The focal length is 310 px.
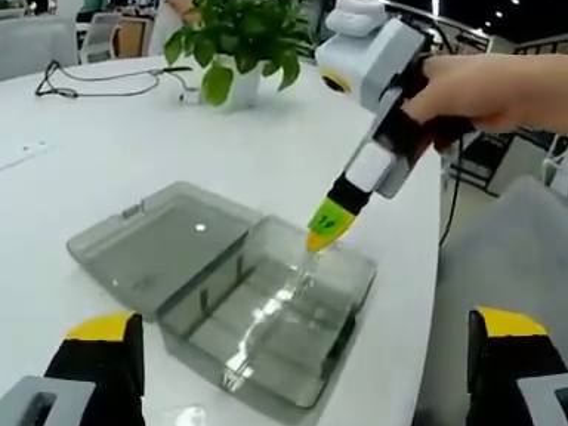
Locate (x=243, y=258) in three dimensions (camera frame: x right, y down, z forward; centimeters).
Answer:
(-3.7, 4.1, 28.1)

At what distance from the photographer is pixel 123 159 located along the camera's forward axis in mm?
419

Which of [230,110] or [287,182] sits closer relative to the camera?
[287,182]

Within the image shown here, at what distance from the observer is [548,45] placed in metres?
3.360

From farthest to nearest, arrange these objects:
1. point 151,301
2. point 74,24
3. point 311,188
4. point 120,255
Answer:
point 74,24
point 311,188
point 120,255
point 151,301

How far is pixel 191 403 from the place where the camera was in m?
0.181

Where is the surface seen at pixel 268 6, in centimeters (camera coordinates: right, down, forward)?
(-4.0, -44.1, 56.6)

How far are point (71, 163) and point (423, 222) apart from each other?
539 millimetres

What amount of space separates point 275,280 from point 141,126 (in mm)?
409

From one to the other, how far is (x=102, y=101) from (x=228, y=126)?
0.319m

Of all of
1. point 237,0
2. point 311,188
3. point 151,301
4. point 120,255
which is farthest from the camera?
point 237,0

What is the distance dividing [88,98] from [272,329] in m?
0.678

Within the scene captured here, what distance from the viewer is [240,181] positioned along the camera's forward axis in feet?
1.452

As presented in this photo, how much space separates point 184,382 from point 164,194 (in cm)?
20.2

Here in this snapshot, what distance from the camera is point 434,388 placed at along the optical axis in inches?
8.58

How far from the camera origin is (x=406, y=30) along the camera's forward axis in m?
0.185

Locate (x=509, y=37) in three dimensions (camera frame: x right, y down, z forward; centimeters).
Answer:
(451.3, -339.2, 427.4)

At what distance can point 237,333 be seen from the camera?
0.240 metres

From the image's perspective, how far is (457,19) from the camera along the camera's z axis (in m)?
4.557

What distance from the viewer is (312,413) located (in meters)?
0.193

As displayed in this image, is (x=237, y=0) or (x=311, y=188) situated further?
(x=237, y=0)

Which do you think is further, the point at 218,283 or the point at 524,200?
the point at 524,200

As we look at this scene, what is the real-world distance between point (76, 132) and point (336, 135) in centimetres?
56.1
